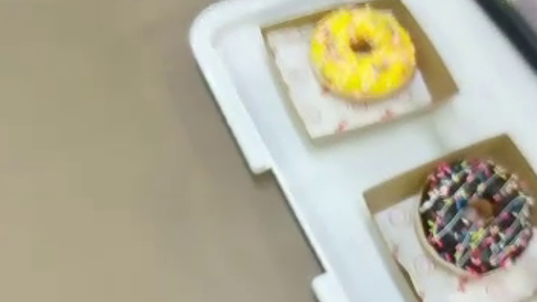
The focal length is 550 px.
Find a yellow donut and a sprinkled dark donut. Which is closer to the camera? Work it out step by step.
Yellow donut: at (363, 55), depth ≈ 47.8 cm
Sprinkled dark donut: at (475, 205), depth ≈ 41.3 cm
Depths: 41.3 < 47.8
Closer to the camera: sprinkled dark donut
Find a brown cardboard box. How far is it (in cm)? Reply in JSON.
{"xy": [438, 81], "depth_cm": 48.4}
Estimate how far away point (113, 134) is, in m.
0.472
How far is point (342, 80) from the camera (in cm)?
47.2
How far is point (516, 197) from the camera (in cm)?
41.5
